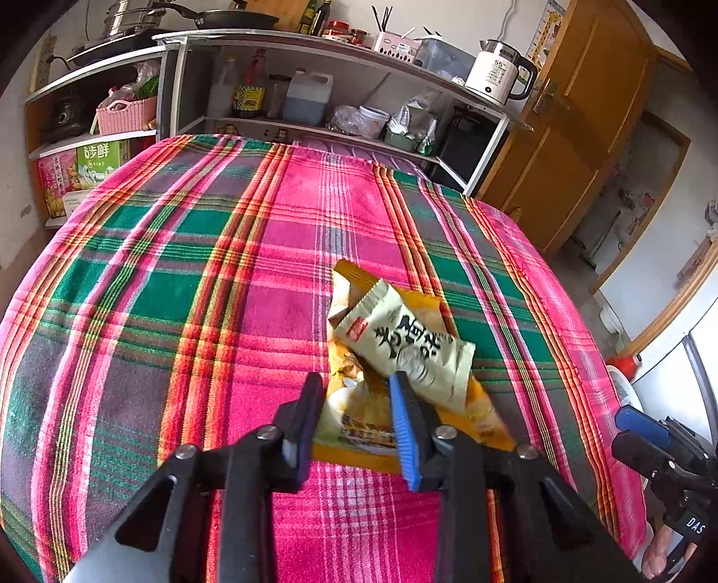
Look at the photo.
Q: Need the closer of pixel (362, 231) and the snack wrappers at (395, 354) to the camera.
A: the snack wrappers at (395, 354)
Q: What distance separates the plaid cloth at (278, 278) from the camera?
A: about 16.7 centimetres
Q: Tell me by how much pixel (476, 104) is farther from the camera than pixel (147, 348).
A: about 58.7 centimetres
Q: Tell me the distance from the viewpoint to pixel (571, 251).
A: about 234.4 centimetres
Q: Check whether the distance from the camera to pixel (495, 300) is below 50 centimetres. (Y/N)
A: Y
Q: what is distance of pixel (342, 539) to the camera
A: about 8.3 centimetres
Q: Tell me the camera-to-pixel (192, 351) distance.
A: about 11.8 centimetres
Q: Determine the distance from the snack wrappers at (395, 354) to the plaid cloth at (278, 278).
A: about 8.5 centimetres
